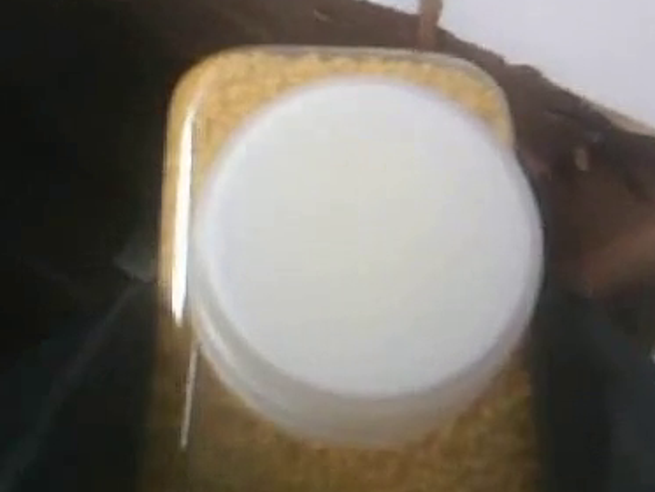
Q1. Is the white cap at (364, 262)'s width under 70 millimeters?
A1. Yep.

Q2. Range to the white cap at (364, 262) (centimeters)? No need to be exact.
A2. 11 centimeters.

